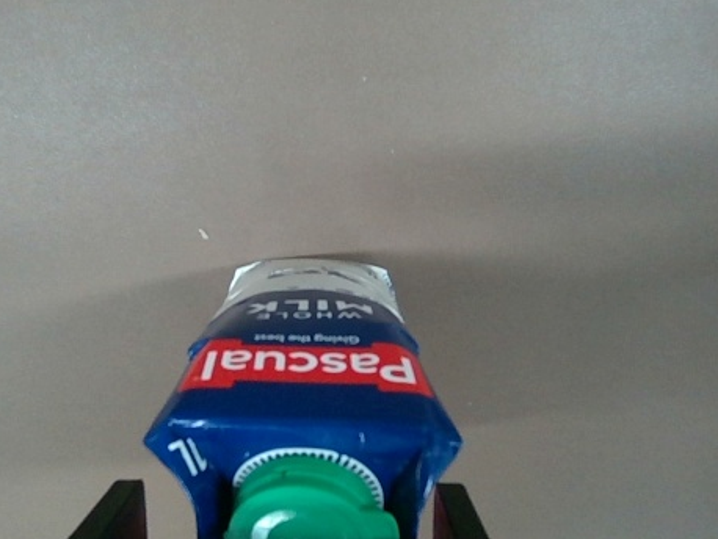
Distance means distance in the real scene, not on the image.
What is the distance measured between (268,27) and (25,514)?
0.289m

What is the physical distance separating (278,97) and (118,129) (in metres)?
0.077

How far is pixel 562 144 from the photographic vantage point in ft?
0.986

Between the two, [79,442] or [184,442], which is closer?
[184,442]

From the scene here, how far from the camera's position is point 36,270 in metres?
0.293

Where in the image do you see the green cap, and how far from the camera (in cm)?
(309, 520), 11.8 cm

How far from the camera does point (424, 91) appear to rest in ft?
0.952

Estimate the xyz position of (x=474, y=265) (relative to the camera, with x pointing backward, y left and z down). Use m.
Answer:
(-0.310, -0.058, -0.002)

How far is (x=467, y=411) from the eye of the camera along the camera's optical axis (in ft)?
1.076

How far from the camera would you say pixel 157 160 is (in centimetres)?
28.7

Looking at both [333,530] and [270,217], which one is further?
[270,217]

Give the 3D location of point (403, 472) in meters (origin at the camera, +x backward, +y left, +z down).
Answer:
(-0.126, -0.009, 0.042)

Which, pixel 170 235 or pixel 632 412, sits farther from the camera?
pixel 632 412

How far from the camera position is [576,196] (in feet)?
1.007

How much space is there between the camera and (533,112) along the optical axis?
29.6 cm

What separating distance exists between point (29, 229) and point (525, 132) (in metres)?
0.246

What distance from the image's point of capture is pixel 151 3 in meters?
0.273

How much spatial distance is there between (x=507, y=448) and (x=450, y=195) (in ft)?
0.472
